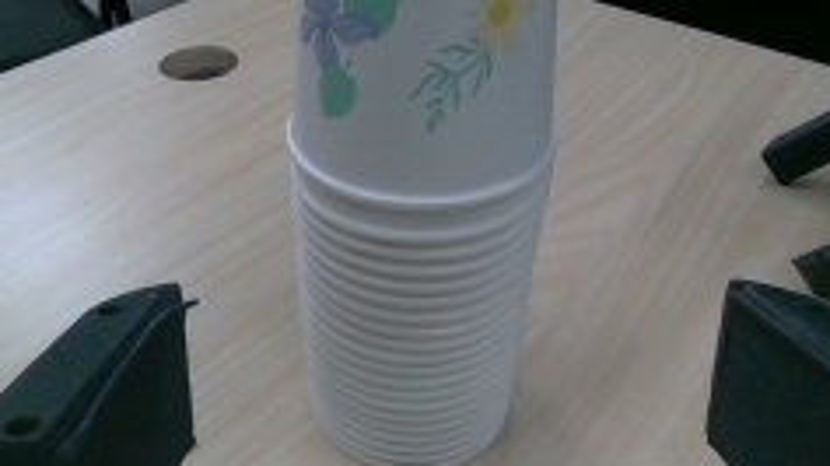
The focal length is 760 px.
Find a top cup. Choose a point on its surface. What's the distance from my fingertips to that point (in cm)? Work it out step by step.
Where the fingertips would meet: pixel (443, 331), depth ≈ 11.4 cm
Top cup: pixel (422, 117), depth ≈ 17.2 cm
Ahead = object depth − fingertip depth = 17.2 − 11.4 = 5.8 cm
Right of the fingertips ≈ 0.0 cm
Down from the fingertips ≈ -4.4 cm
Total distance = √(ahead² + right² + down²) = √(5.8² + 0.0² + (-4.4)²) = 7.3 cm
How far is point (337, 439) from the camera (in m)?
0.259
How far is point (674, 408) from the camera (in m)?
0.275
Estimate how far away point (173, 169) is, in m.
0.388
